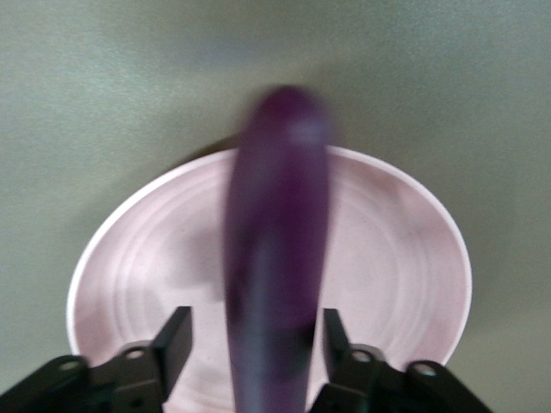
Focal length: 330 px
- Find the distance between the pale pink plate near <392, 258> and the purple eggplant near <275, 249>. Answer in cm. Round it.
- Approximately 8 centimetres.
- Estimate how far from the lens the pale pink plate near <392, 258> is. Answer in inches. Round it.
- Approximately 7 inches.
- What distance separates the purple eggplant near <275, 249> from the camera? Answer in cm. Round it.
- Approximately 14 centimetres.
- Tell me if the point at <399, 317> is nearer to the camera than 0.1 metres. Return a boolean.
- False
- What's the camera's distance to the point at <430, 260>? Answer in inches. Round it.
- Approximately 7 inches.
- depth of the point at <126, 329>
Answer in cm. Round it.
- Approximately 18 centimetres.
